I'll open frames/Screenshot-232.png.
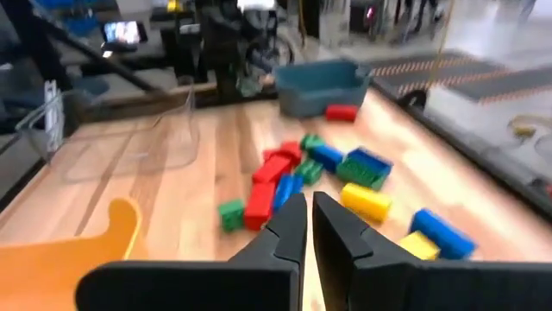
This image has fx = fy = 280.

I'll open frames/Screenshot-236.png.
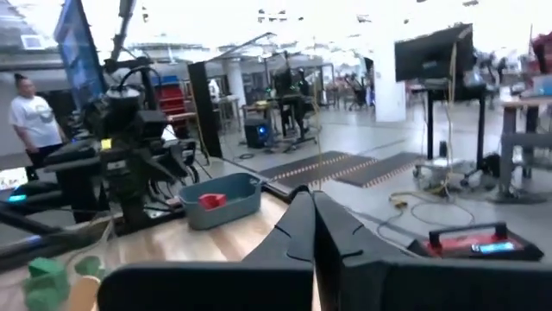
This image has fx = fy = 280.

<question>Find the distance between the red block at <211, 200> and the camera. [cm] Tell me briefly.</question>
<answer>Approximately 71.3 centimeters.</answer>
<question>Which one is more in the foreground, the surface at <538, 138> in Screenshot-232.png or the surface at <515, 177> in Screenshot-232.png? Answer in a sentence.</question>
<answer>The surface at <515, 177> in Screenshot-232.png is closer to the camera.</answer>
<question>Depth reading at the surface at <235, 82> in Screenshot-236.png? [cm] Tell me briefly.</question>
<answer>Estimated at 604.0 centimeters.</answer>
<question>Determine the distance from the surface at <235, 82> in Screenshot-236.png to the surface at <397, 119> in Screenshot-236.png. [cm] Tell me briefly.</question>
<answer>approx 358.0 centimeters</answer>
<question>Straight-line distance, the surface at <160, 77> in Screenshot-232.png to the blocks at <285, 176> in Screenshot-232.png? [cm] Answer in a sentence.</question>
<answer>They're about 73.1 centimeters apart.</answer>
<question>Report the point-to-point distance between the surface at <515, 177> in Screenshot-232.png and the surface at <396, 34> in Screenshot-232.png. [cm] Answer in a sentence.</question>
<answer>That's roughly 552.7 centimeters.</answer>
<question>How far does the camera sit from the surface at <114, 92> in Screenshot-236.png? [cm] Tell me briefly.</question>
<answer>55.7 centimeters or so.</answer>
